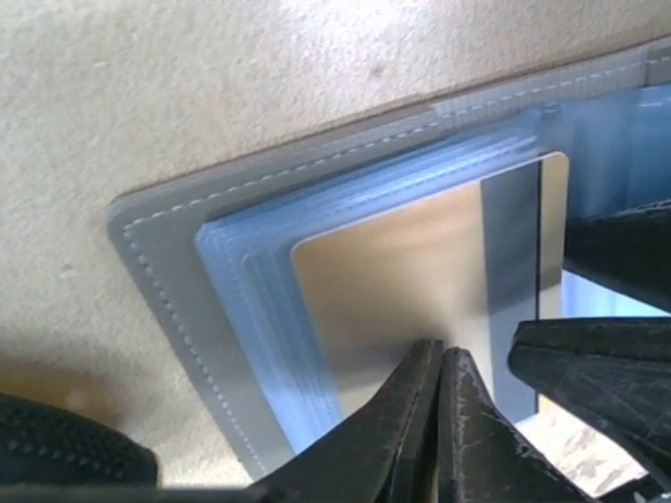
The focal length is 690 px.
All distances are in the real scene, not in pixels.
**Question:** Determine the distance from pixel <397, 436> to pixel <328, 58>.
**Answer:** 6.0 centimeters

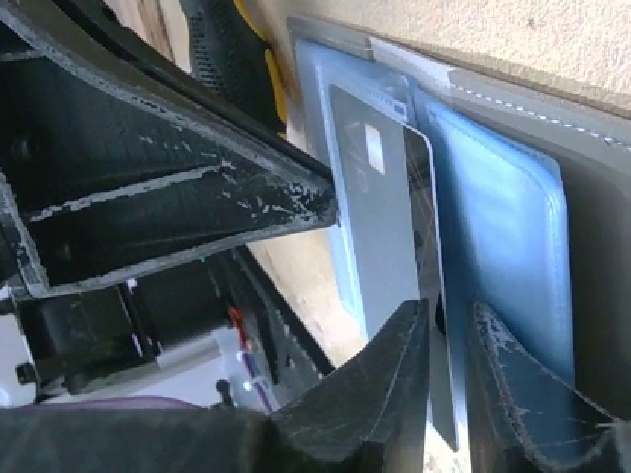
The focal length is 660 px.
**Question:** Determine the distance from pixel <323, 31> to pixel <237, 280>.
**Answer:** 32.3 centimeters

